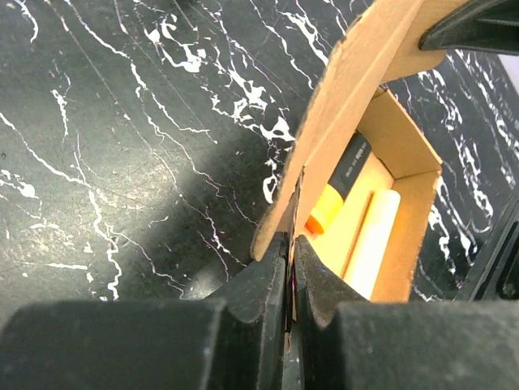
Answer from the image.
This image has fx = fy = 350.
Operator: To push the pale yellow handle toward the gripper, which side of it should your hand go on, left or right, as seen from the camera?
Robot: Right
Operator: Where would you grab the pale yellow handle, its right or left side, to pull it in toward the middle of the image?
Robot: Left
